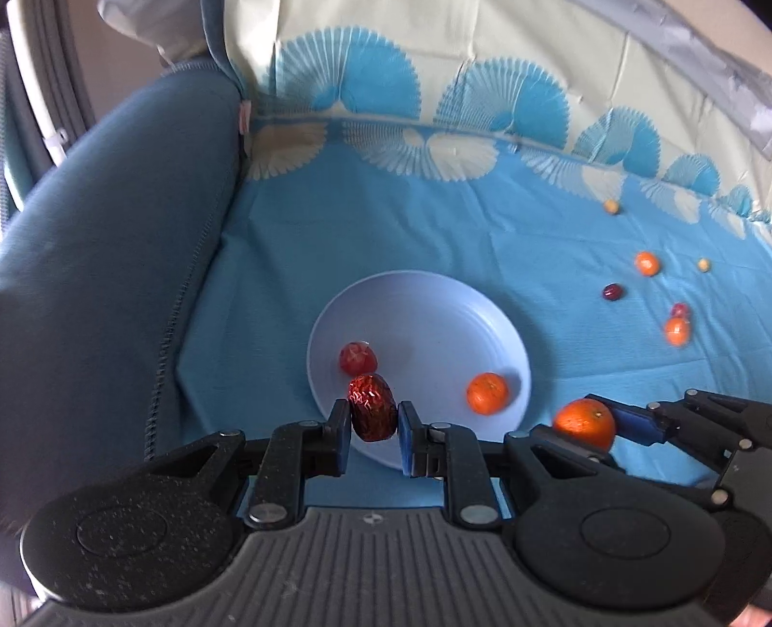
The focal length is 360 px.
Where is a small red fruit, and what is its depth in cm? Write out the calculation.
Position in the image: (357, 357)
Opposite edges: (338, 363), (374, 354)
Apparent size = √((374 - 338)² + (363 - 354)²) = 37 px
Physical size ≈ 3.1 cm
Depth = focal length · physical size / apparent size = 360 · 3.1 / 37 = 30.2 cm
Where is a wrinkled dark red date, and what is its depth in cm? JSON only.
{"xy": [372, 406], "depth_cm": 14.3}
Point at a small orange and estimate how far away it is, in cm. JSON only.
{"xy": [488, 393], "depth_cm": 28.8}
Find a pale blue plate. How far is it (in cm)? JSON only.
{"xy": [434, 328], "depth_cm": 34.5}
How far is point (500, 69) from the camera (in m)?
0.470
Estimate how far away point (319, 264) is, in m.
0.388
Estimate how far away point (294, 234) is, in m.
0.413
